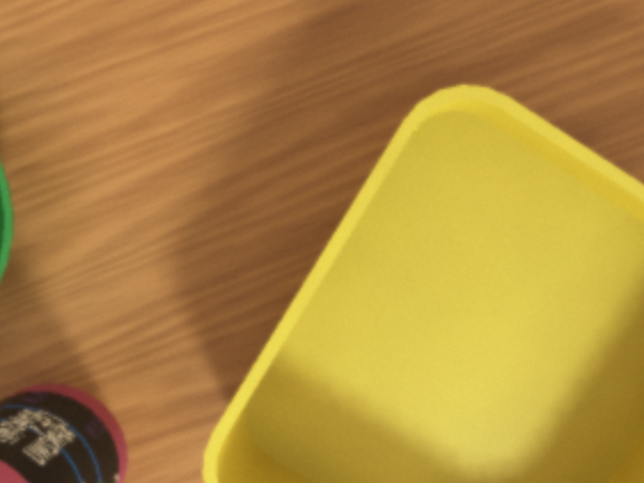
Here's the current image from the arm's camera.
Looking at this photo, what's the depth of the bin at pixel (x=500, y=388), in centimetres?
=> Around 45.2 centimetres.
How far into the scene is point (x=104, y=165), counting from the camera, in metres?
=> Around 0.460 metres.
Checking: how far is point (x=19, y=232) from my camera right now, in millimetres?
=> 465 millimetres.
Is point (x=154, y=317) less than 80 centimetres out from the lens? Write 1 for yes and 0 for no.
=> 1
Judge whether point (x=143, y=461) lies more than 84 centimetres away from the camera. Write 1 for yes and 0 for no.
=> 0
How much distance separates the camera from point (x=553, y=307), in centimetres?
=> About 44.7 centimetres.
